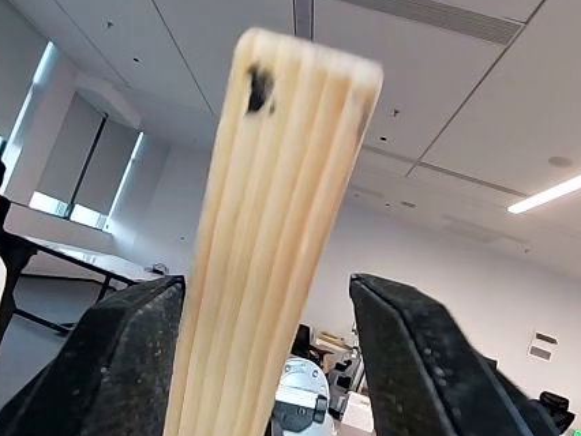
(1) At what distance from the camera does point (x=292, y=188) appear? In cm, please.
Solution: 10.4
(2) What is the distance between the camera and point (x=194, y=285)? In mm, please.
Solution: 106
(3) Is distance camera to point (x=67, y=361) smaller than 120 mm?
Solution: yes
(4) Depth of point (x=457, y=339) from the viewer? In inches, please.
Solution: 2.5
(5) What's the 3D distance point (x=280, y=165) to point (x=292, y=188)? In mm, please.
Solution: 7
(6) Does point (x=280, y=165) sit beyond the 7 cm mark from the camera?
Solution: yes
